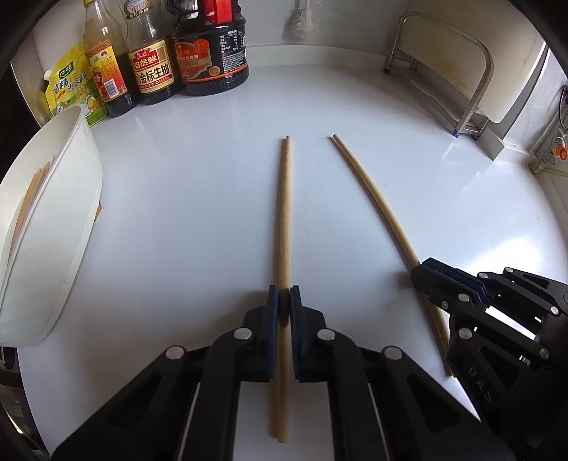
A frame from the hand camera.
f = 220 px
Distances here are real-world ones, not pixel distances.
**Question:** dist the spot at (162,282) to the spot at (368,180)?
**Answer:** 18 centimetres

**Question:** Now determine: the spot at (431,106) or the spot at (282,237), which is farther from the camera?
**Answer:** The spot at (431,106)

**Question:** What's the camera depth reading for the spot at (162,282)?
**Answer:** 13 centimetres

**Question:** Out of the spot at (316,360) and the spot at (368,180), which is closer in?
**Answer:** The spot at (316,360)

